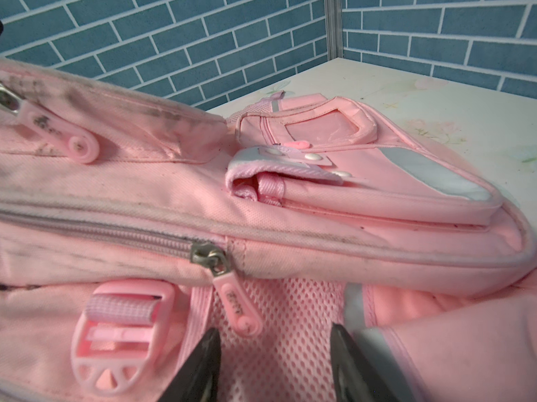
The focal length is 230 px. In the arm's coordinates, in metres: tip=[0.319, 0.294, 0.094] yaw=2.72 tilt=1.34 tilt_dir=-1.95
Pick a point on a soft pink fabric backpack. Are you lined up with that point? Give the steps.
Soft pink fabric backpack: pixel (134, 224)
Going straight down, the gripper lands at: (271, 345)
Offset right in the image ≈ -0.052 m
Offset up in the image ≈ 0.035 m
Image right, in the arm's axes = (cos(yaw), sin(yaw)) = (cos(2.72), sin(2.72)) = (-0.912, 0.409)
Image up, in the arm's axes = (-sin(yaw), cos(yaw)) = (-0.409, -0.912)
Move = offset right × image right + offset up × image up = -0.052 × (-0.912, 0.409) + 0.035 × (-0.409, -0.912) = (0.033, -0.053) m
New position = tip + move = (0.319, 0.294) + (0.033, -0.053) = (0.352, 0.241) m
Length of the move = √(0.033² + (-0.053)²) = 0.062 m
Lined up (within 0.02 m)? 0.062 ≥ 0.02, so no
